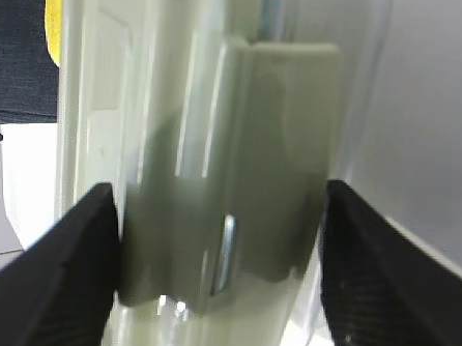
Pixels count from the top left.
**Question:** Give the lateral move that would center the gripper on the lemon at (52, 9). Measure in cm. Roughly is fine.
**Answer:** About 8 cm left.

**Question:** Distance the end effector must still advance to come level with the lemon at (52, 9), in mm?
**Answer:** Around 158 mm forward.

